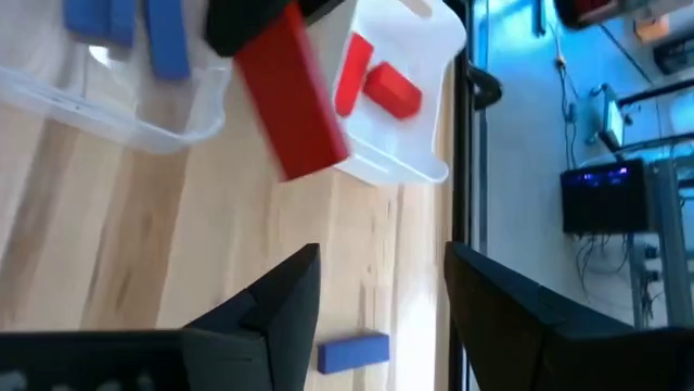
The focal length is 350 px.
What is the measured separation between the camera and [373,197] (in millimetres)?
383

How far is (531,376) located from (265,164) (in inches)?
10.99

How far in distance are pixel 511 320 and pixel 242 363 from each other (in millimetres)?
51

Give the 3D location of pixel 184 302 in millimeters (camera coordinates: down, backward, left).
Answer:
(78, -260, 126)

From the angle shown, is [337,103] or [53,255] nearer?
[53,255]

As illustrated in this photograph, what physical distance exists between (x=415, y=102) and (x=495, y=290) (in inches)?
13.61

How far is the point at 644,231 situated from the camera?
7.243 feet

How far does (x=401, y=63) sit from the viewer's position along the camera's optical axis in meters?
0.425

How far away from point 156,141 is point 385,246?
0.783 feet

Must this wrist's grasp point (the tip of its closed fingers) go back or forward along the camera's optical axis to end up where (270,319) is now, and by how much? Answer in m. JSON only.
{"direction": "back", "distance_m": 0.046}

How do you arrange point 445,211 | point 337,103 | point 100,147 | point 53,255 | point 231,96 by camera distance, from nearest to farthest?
1. point 53,255
2. point 100,147
3. point 231,96
4. point 337,103
5. point 445,211

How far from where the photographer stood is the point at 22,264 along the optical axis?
21.0 cm

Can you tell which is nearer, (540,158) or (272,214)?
(272,214)

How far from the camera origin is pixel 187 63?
0.875 feet

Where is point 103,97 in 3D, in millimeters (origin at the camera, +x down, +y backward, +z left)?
(-70, -245, 176)

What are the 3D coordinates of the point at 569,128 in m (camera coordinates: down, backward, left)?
(-0.564, -2.903, -1.788)

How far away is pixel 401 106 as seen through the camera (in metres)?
0.393

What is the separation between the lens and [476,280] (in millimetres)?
83

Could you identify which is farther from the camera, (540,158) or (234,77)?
(540,158)

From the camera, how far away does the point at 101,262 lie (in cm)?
23.3

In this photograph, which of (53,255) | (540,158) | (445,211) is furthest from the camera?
(540,158)

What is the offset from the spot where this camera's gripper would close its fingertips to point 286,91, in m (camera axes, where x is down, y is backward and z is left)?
(-0.064, -0.042, 0.040)

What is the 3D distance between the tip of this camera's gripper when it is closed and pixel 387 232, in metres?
0.282

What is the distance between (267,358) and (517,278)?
0.183 feet

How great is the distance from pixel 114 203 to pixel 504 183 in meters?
2.250

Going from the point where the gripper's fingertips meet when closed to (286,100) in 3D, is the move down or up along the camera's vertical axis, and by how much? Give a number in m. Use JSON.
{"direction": "up", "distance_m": 0.060}

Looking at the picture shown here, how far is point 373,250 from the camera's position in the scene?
0.374 m
